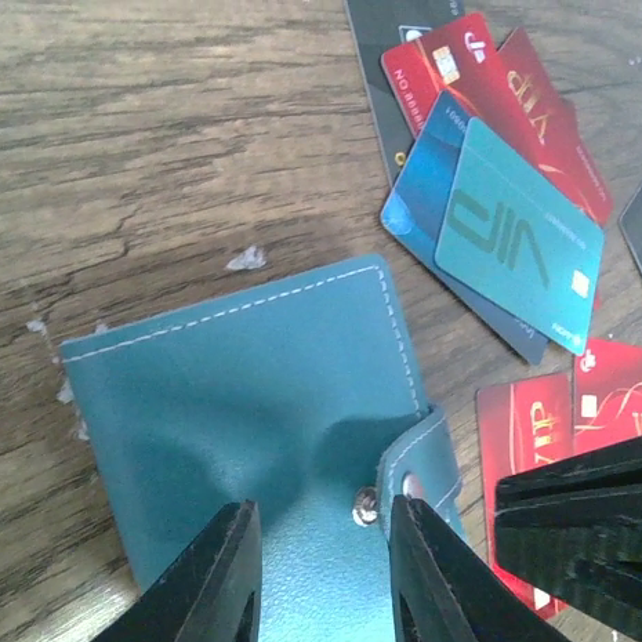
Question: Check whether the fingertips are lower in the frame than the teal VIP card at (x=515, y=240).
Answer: yes

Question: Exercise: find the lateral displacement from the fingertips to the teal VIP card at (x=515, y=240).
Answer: 6.5 cm right

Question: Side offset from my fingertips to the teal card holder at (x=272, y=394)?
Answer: 1.1 cm left

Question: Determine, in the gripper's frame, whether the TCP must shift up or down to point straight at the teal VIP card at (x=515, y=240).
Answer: up

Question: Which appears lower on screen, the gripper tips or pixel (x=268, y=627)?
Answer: pixel (x=268, y=627)

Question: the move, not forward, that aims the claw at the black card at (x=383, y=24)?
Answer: 1.7 cm right and 8.8 cm up

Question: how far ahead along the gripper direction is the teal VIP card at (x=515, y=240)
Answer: 11.0 cm

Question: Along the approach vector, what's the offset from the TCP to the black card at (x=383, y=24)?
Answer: 11.1 cm

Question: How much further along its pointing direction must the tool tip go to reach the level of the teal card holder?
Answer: 2.3 cm

